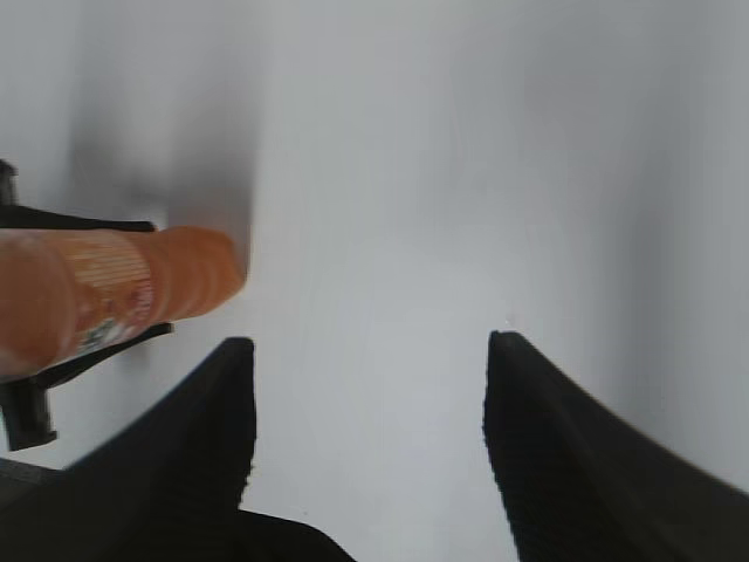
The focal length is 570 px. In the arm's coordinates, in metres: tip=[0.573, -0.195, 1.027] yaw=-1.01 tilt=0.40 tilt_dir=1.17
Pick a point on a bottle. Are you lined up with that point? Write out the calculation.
Bottle: at (116, 293)
Where the gripper would land: (457, 261)
Gap right in the picture ≈ -0.145 m
Gap up in the picture ≈ -0.005 m
Picture right, in the arm's axes = (cos(yaw), sin(yaw)) = (cos(-1.01), sin(-1.01)) = (0.532, -0.847)
Picture up, in the arm's axes = (-sin(yaw), cos(yaw)) = (0.847, 0.532)
Move = gap right × picture right + gap up × picture up = -0.145 × (0.532, -0.847) + (-0.005) × (0.847, 0.532) = (-0.081, 0.120) m
New position = tip + move = (0.573, -0.195) + (-0.081, 0.120) = (0.492, -0.075) m
Distance to move = √((-0.081)² + 0.120²) = 0.145 m
Lined up (within 0.02 m)? 0.145 ≥ 0.02, so no
